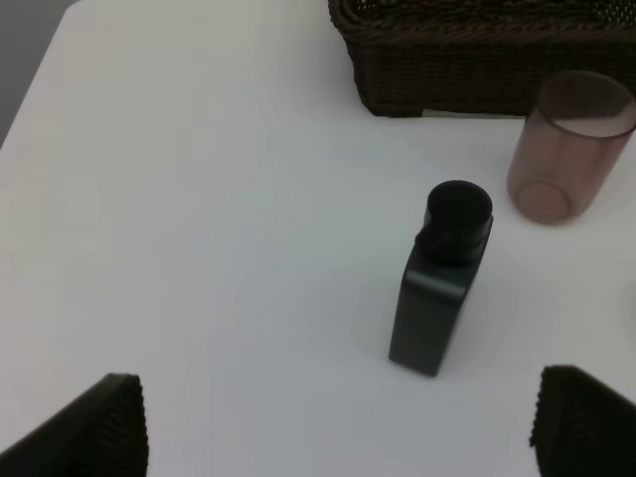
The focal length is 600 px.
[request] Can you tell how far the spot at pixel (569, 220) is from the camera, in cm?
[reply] Somewhere near 45.0 cm.
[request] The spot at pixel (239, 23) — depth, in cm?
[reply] Maybe 58.3 cm.
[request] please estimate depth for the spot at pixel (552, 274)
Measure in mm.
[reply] It's about 425 mm away.
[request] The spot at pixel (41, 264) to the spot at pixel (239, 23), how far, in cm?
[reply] approx 29.9 cm
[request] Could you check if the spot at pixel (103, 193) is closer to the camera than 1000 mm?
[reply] yes
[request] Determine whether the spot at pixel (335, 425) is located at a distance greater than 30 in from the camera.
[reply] no
